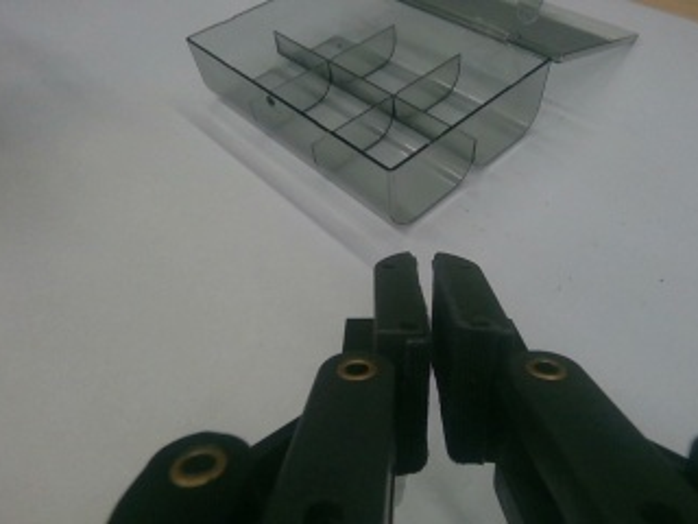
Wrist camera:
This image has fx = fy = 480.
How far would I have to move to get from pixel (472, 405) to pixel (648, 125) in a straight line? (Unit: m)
0.279 metres
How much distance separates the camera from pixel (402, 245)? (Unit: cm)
24.0 centimetres
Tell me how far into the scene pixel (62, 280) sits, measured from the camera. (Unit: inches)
9.7 inches
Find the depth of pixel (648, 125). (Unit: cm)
27.7 centimetres
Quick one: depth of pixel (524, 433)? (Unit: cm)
6.3 centimetres
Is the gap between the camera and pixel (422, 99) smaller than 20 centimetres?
No
